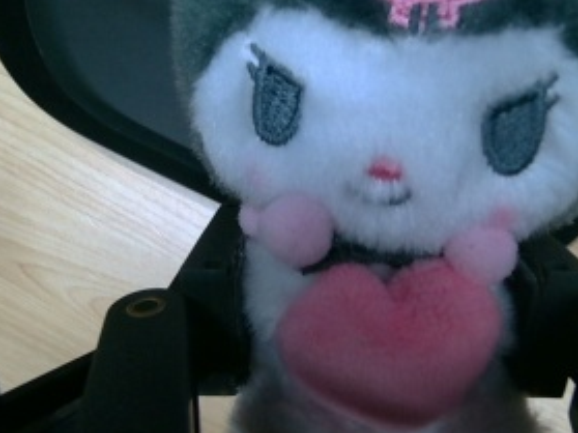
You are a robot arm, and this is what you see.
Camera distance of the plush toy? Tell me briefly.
6.4 cm or so.
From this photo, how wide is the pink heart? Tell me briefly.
2.8 cm, roughly.
